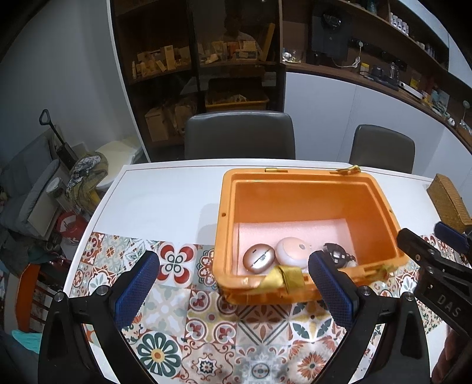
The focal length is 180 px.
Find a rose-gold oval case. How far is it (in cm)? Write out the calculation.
Location: (258, 258)
Edges: (244, 266), (274, 249)
Size in the image = √((274 − 244)² + (266 − 249)²) = 34 px
Physical size ≈ 6.1 cm
Depth = focal length × physical size ÷ size in the image = 180 × 6.1 ÷ 34 = 32.3 cm
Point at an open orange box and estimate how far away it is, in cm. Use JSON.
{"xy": [371, 188], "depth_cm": 27.3}
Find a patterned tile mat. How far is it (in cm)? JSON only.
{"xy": [206, 324], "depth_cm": 26.4}
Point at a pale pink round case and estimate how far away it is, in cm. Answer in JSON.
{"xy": [292, 250], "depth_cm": 29.3}
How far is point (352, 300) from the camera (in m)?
0.059
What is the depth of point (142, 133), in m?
0.984
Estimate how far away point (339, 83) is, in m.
0.637
